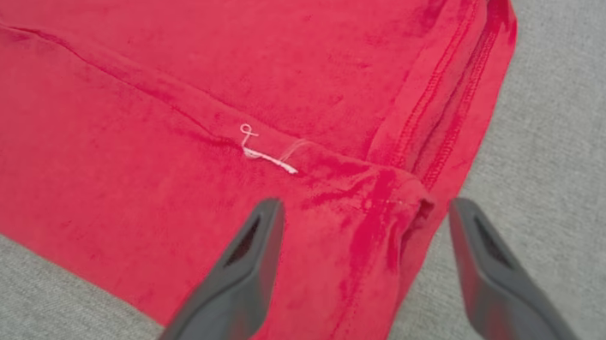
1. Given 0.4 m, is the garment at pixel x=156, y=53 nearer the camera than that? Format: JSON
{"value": true}
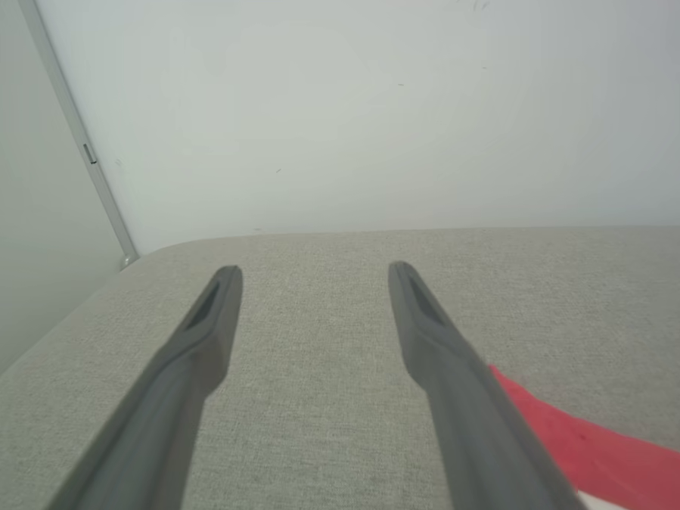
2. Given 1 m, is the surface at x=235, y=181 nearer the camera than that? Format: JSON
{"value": true}
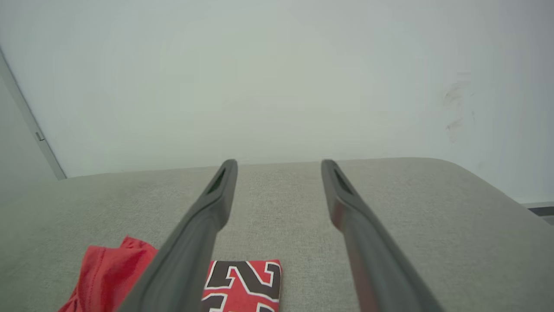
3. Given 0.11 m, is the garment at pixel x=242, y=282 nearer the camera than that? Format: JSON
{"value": false}
